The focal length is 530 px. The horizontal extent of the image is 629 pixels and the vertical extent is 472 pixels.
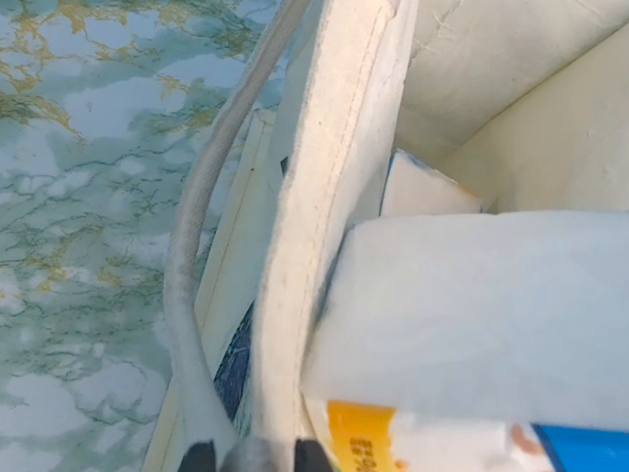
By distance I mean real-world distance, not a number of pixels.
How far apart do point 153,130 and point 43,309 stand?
0.472 feet

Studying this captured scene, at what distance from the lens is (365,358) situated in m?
0.136

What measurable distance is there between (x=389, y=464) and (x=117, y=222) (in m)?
0.285

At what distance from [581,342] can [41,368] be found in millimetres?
301

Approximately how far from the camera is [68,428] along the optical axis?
12.55 inches

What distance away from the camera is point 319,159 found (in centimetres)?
13.5

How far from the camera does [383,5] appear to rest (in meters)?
0.159

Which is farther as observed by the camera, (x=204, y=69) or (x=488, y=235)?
(x=204, y=69)

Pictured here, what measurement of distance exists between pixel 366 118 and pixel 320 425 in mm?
81

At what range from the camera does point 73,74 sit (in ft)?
1.225

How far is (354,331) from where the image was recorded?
14.1cm

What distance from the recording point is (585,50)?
0.271 metres

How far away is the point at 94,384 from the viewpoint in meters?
0.330

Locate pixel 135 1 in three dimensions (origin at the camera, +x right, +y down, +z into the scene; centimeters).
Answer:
(-15.0, -18.4, 41.0)

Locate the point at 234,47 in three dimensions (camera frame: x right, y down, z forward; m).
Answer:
(-0.070, -0.153, 0.436)

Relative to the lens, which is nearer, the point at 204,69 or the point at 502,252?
the point at 502,252

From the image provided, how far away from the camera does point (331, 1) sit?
0.142 meters

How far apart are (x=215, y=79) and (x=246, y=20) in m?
0.067

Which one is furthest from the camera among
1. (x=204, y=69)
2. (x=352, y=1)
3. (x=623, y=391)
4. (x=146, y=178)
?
(x=204, y=69)

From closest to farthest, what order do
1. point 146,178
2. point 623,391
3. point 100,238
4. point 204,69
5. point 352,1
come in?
1. point 623,391
2. point 352,1
3. point 100,238
4. point 146,178
5. point 204,69

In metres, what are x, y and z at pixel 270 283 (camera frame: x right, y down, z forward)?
(-0.010, 0.009, 0.119)

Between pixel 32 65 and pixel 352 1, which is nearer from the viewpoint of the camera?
pixel 352 1

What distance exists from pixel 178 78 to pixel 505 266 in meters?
0.330
